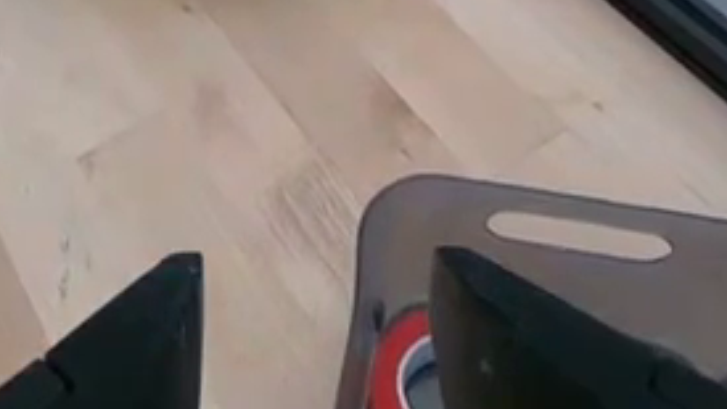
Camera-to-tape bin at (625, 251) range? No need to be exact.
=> Roughly 32 cm.
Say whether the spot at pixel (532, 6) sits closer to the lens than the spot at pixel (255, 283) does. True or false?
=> False
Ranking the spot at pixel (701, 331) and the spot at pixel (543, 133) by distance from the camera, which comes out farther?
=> The spot at pixel (543, 133) lies farther out.
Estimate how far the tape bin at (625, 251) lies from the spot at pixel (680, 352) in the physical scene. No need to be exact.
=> Roughly 5 cm in a straight line.
